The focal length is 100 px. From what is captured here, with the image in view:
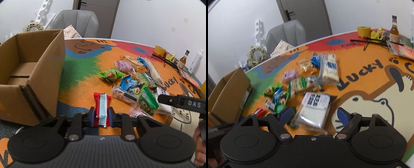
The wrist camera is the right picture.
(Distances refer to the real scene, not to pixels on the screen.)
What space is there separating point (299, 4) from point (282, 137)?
204.1cm

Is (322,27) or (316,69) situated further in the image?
(322,27)

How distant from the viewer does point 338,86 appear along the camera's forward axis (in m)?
0.22

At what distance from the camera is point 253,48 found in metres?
1.34

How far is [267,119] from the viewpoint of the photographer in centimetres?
8.0

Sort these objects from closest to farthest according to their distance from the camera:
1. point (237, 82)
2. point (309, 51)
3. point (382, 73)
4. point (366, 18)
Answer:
point (382, 73) → point (237, 82) → point (309, 51) → point (366, 18)

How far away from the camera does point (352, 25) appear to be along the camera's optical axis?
3.476 feet

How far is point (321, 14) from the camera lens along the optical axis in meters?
1.55

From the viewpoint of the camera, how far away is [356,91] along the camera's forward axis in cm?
19.7

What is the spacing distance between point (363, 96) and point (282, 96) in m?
0.18

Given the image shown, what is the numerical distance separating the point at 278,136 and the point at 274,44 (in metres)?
1.11

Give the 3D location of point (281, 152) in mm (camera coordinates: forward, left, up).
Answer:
(42, 18, -37)

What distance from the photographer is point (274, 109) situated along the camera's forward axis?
0.622 feet

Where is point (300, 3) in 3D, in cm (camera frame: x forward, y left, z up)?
(132.8, 24.2, 155.3)

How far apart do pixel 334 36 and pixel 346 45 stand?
0.604 feet

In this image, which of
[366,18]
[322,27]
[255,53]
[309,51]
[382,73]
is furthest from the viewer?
[322,27]

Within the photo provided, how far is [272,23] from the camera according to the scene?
1450mm

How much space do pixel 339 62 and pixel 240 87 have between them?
0.34 metres

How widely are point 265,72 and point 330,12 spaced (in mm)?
1757

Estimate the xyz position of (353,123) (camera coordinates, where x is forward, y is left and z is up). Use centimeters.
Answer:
(7.3, -3.4, -3.2)

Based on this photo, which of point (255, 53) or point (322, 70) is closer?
point (322, 70)

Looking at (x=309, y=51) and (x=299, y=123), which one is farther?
(x=309, y=51)

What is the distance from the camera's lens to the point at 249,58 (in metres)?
1.42
